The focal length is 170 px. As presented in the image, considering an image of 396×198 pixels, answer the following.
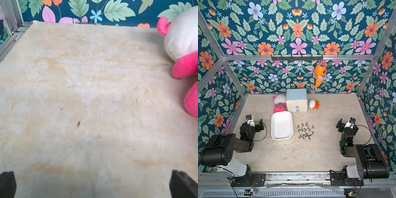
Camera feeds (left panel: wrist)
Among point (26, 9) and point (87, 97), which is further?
point (26, 9)

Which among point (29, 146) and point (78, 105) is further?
point (78, 105)

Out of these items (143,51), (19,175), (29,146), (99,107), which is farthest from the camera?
(143,51)

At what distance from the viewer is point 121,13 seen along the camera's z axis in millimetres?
398

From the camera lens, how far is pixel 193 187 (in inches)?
3.27

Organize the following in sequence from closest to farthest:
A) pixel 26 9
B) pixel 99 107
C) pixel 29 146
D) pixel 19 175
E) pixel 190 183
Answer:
pixel 190 183 < pixel 19 175 < pixel 29 146 < pixel 99 107 < pixel 26 9

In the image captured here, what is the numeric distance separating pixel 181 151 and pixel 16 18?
45.9 centimetres

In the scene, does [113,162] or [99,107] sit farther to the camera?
[99,107]

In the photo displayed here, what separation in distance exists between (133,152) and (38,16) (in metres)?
0.408

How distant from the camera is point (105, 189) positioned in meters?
0.165

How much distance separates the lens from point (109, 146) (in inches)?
7.59

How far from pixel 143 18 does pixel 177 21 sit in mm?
157

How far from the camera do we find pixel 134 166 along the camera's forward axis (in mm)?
180

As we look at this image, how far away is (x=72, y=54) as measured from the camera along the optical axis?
0.314 meters

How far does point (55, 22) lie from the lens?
431 millimetres

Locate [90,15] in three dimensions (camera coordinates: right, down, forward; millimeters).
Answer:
(-22, -200, 409)

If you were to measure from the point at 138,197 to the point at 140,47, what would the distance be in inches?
10.15

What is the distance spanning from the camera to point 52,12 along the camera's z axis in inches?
16.34

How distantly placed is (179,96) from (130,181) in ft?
0.451

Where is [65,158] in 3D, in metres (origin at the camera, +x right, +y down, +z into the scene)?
(-0.036, 0.059, 0.184)

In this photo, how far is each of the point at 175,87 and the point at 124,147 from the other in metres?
0.127

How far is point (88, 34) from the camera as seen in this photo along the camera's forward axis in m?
0.376

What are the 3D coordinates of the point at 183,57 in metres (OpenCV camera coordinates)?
(0.128, -0.060, 0.250)
